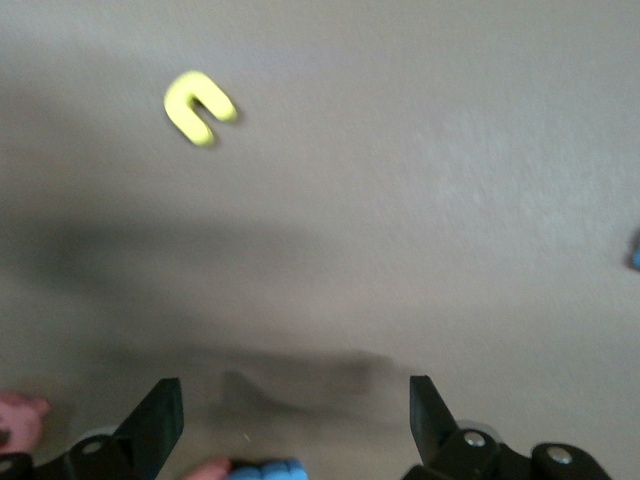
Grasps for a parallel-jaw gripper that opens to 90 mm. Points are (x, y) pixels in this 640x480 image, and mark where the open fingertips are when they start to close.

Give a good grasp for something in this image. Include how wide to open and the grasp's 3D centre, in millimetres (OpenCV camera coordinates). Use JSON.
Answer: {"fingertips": [[164, 73], [240, 149]], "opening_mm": 47, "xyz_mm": [-52, -57, 168]}

